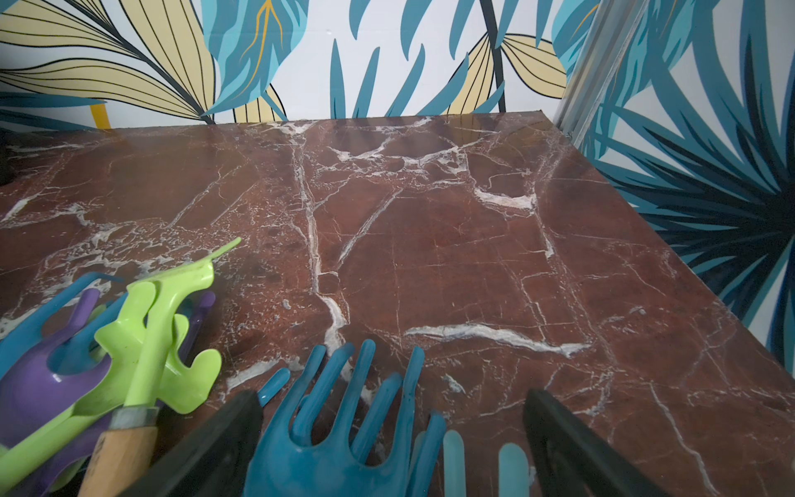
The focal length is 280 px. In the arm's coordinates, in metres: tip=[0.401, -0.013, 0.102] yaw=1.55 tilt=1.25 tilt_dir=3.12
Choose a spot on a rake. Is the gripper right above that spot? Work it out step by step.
Rake: at (340, 439)
Where the gripper would land: (390, 452)
Offset right in the picture ~ -0.026 m
Offset up in the picture ~ 0.004 m
Picture right, in the arm's axes = (cos(yaw), sin(yaw)) = (cos(1.55), sin(1.55)) = (0.021, 1.000)
Picture up, in the arm's axes = (-sin(yaw), cos(yaw)) = (-1.000, 0.021)
Move = offset right * picture right + offset up * picture up = -0.026 * (0.021, 1.000) + 0.004 * (-1.000, 0.021) = (-0.005, -0.026) m
Target = tip + move = (0.401, -0.013) + (-0.005, -0.026) = (0.396, -0.039) m
Length of the move = sqrt((-0.005)**2 + (-0.026)**2) = 0.026 m
Lined up (within 0.02 m)? 0.026 >= 0.02, so no
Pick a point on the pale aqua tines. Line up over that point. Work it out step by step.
Pale aqua tines: at (452, 448)
Where the gripper would land: (390, 452)
Offset right in the picture ~ 0.035 m
Offset up in the picture ~ 0.005 m
Picture right, in the arm's axes = (cos(yaw), sin(yaw)) = (cos(1.55), sin(1.55)) = (0.021, 1.000)
Picture up, in the arm's axes = (-sin(yaw), cos(yaw)) = (-1.000, 0.021)
Move = offset right * picture right + offset up * picture up = 0.035 * (0.021, 1.000) + 0.005 * (-1.000, 0.021) = (-0.004, 0.035) m
Target = tip + move = (0.401, -0.013) + (-0.004, 0.035) = (0.397, 0.022) m
Length of the move = sqrt((-0.004)**2 + 0.035**2) = 0.035 m
Lined up before moving (within 0.02 m)? 0.035 >= 0.02, so no
